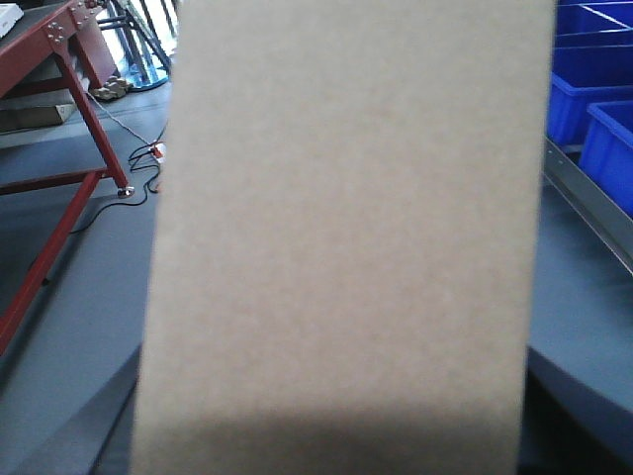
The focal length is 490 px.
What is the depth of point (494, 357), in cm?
7.2
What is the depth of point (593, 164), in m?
1.145
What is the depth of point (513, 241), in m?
0.072
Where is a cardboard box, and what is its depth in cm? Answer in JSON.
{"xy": [346, 228], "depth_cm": 7.1}
